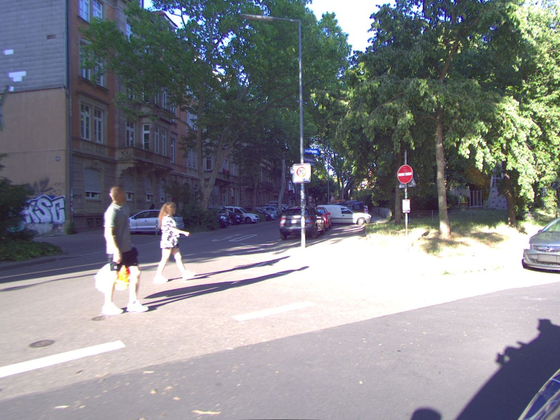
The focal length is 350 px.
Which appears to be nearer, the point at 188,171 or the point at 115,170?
the point at 115,170

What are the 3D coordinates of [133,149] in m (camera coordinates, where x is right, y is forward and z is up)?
(-10.15, 24.12, 4.00)

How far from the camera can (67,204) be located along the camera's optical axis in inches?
798

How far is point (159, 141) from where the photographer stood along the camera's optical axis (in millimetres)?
27490

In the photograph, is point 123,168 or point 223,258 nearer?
point 223,258

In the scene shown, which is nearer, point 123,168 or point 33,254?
point 33,254

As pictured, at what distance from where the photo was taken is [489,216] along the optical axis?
2344 cm

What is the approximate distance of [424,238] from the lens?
42.0ft

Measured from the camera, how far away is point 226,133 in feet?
81.4

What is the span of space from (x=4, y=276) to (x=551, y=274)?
12630 mm

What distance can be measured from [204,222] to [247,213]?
10371 millimetres

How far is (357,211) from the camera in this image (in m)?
26.4

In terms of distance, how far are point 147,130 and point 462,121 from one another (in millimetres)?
22742

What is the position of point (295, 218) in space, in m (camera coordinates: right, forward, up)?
(0.70, 15.92, -0.37)

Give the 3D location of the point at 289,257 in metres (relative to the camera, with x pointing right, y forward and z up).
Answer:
(0.29, 10.95, -1.43)

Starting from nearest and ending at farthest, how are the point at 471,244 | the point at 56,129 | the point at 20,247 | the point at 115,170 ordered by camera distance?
the point at 20,247
the point at 471,244
the point at 56,129
the point at 115,170

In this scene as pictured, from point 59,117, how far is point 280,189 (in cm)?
3196

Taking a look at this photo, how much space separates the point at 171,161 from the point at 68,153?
38.8 ft

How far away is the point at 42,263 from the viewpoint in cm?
1004

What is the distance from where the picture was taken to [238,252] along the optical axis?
1217 centimetres

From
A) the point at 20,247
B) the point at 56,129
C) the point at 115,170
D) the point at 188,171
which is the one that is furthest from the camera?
the point at 188,171

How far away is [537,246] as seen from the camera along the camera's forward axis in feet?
28.6

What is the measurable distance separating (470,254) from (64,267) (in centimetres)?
1178
